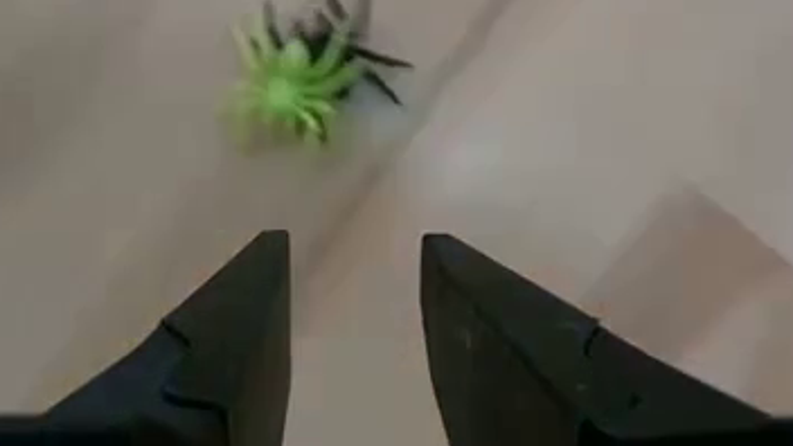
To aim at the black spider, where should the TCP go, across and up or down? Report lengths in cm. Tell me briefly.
The offset is 0.3 cm to the left and 2.4 cm up.

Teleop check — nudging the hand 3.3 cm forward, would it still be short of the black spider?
Yep

